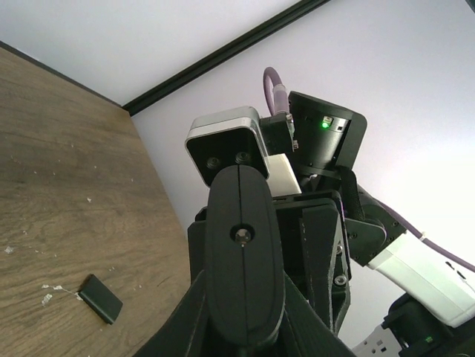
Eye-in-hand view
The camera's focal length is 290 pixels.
From one end to the other, the remote is roughly 2.6 inches.
